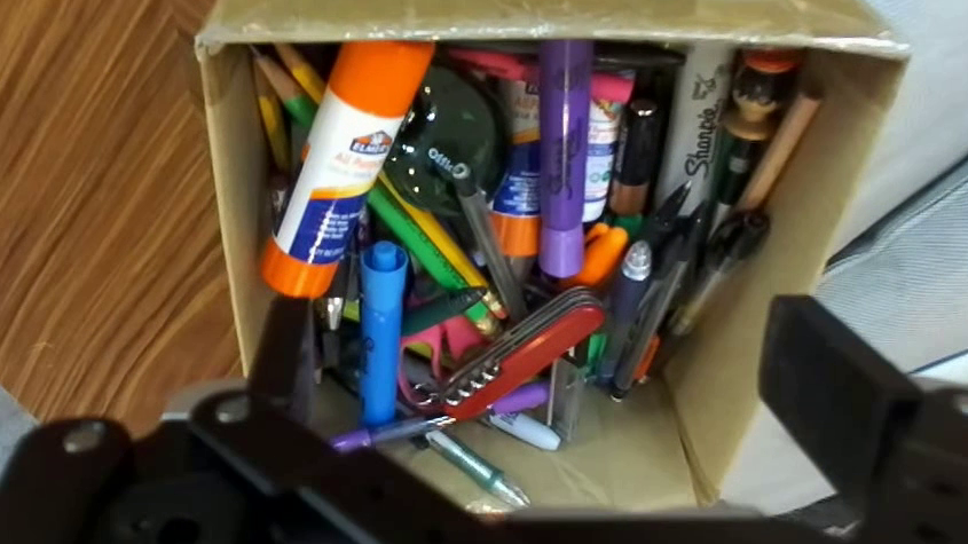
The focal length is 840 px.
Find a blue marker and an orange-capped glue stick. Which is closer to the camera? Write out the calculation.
Blue marker: pixel (383, 260), depth: about 32.4 cm
Orange-capped glue stick: pixel (378, 71), depth: about 25.2 cm
Comparison: 25.2 < 32.4
Closer to the camera: orange-capped glue stick
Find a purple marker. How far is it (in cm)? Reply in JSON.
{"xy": [556, 120], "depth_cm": 28.7}
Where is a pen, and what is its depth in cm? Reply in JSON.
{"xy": [474, 466], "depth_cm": 39.9}
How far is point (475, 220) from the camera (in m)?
0.299
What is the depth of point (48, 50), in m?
0.350
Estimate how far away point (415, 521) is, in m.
0.086
